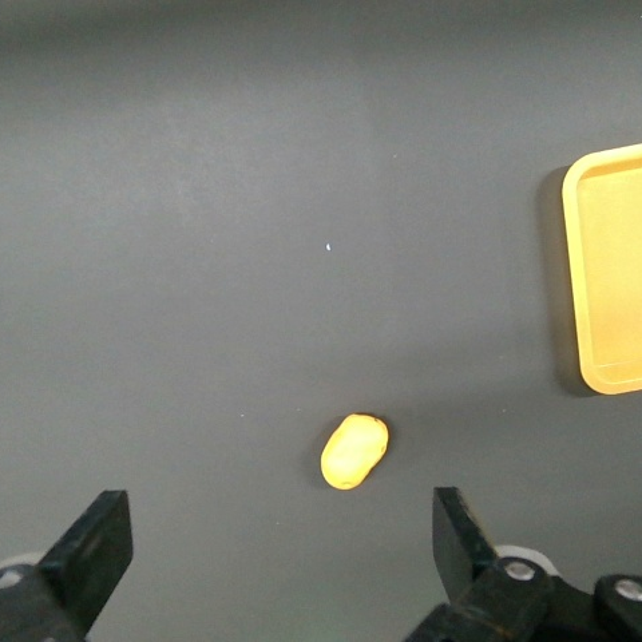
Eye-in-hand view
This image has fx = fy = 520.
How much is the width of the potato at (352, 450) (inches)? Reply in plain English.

From the image, the width of the potato at (352, 450) is estimated at 2.4 inches.

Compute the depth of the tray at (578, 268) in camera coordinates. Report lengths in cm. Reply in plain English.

The depth of the tray at (578, 268) is 55.0 centimetres.

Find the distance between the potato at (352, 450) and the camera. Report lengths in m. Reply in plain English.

Relative to the camera, the potato at (352, 450) sits at a depth of 0.578 metres.

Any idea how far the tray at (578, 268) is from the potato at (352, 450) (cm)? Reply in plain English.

The vector from the tray at (578, 268) to the potato at (352, 450) has a length of 31.3 centimetres.

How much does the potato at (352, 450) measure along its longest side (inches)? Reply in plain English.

Physically, the potato at (352, 450) is about 3.6 inches in length.

